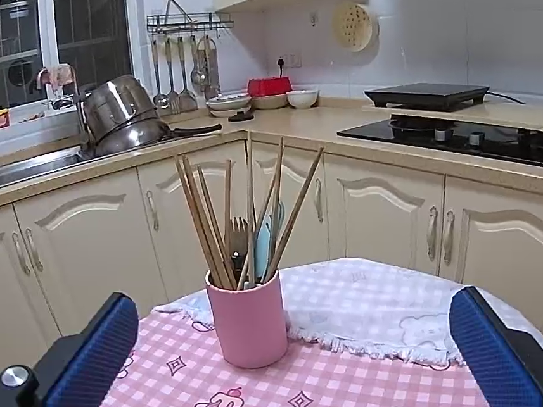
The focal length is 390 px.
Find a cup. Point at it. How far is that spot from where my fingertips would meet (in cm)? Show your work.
Where the fingertips would meet: pixel (298, 290), depth ≈ 12.9 cm
Cup: pixel (251, 328), depth ≈ 39.7 cm
Forward = object depth − fingertip depth = 39.7 − 12.9 = 26.8 cm
Right of the fingertips ≈ -4.8 cm
Down from the fingertips ≈ 12.0 cm
Total distance = √(forward² + right² + down²) = √(26.8² + (-4.8)² + 12.0²) = 29.8 cm
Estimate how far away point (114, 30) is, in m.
1.647
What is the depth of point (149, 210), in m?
1.255
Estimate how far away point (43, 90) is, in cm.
148.4
